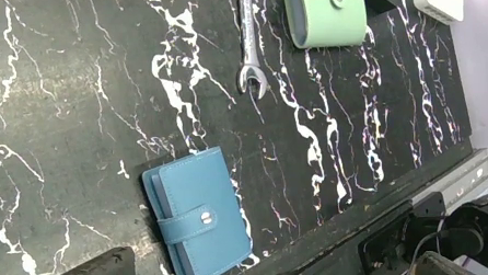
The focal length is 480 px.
Operator: Which edge of the photo, left or right, is the pale green pouch seen at (325, 6) farther from?
Robot: left
Operator: If the photo is revealed on screen with an upward wipe, which of the pale green pouch seen at (325, 6) or the wrench seen at (252, 72) shows up first?
Robot: the wrench
Operator: In the picture, is moving to the pale green pouch seen at (325, 6) from the centre a move towards or away from the right edge?
Robot: towards
